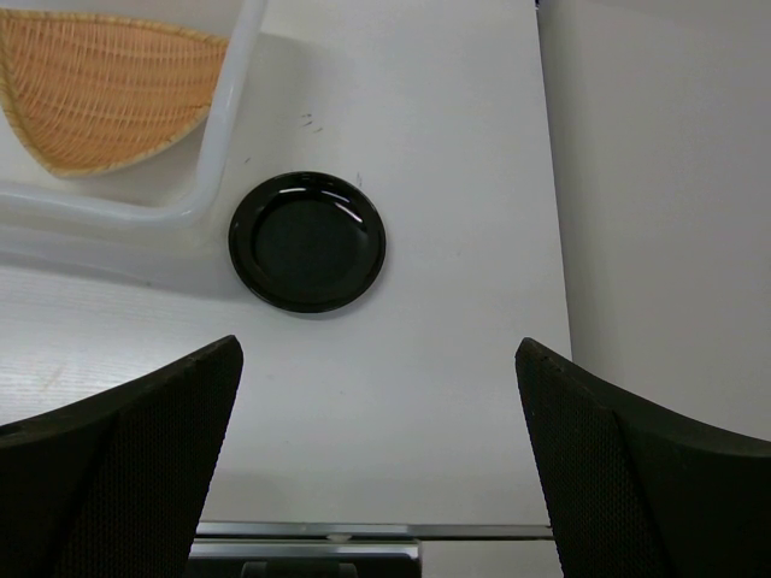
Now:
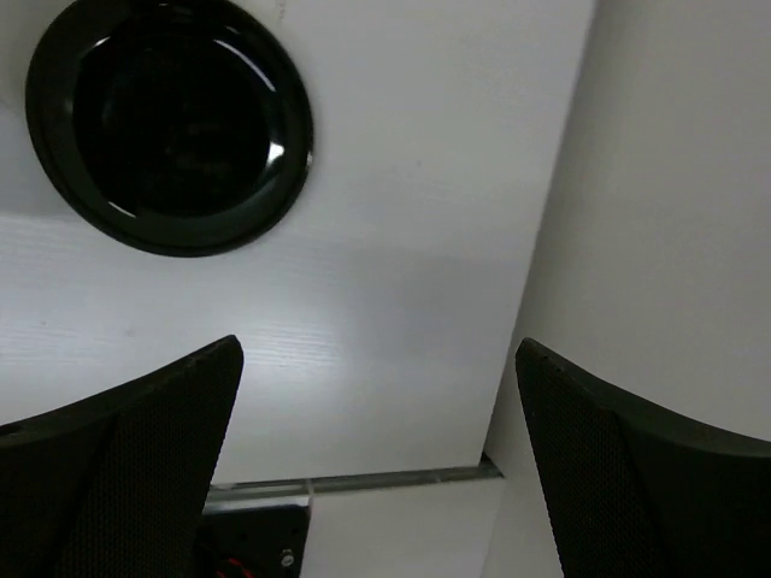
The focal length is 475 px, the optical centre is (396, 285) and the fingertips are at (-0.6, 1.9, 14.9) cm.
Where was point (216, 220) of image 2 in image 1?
[329, 287]
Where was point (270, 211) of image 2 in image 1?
[362, 279]
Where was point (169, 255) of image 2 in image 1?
[302, 313]
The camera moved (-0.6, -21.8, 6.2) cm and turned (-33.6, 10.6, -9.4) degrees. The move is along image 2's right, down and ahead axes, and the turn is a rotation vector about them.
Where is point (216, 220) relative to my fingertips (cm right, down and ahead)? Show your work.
In image 1: (329, 287)
Lens distortion: small
Without the rotation = (329, 287) rotated by (33.6, -10.6, 9.4) degrees = (237, -60)
Shift in y = -60 - 220 = -280 px
Pixels from centre = -60 - 285 = -345 px
Depth = (focal length * move down - pixels from centre * move ahead) / shift = (475 * (-21.8) - (-345) * 6.2) / (-280) = (-10355 - (-2139)) / (-280) = -8216 / (-280) = 29.3 cm
Right of the camera = (x - centre x) * depth / focal length = (216 - 396) * 29.3 / 475 = -11.1 cm
Down from the camera = (y - centre y) * depth / focal length = (220 - 285) * 29.3 / 475 = -4.0 cm
From the fingertips = (right, down, depth) - fingertips = (-11.1, -4.0, 29.3) - (-0.6, 1.9, 14.9) = (-10.5, -5.9, 14.4) cm
Between the fingers? no
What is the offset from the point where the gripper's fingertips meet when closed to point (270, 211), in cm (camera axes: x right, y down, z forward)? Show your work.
In image 1: (362, 279)
Lens distortion: small
Without the rotation = (362, 279) rotated by (33.6, -10.6, 9.4) degrees = (281, -62)
Shift in y = -62 - 211 = -273 px
Pixels from centre = -62 - 285 = -347 px
Depth = (focal length * move down - pixels from centre * move ahead) / shift = (475 * (-21.8) - (-347) * 6.2) / (-273) = (-10355 - (-2151.4)) / (-273) = -8203.6 / (-273) = 30.0 cm
Right of the camera = (x - centre x) * depth / focal length = (270 - 396) * 30.0 / 475 = -8.0 cm
Down from the camera = (y - centre y) * depth / focal length = (211 - 285) * 30.0 / 475 = -4.7 cm
From the fingertips = (right, down, depth) - fingertips = (-8.0, -4.7, 30.0) - (-0.6, 1.9, 14.9) = (-7.4, -6.6, 15.1) cm
Between the fingers? no
